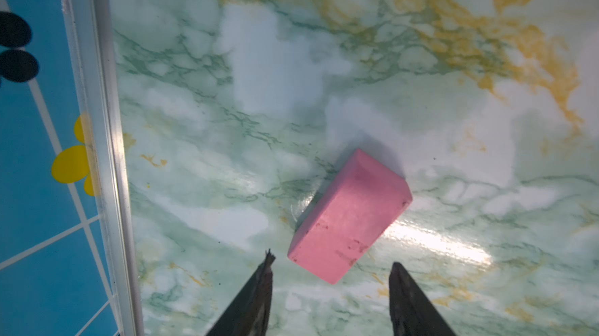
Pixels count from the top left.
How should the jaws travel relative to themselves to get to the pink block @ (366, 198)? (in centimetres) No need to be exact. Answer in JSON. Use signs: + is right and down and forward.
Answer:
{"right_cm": 2, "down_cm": -3, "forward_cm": 1}
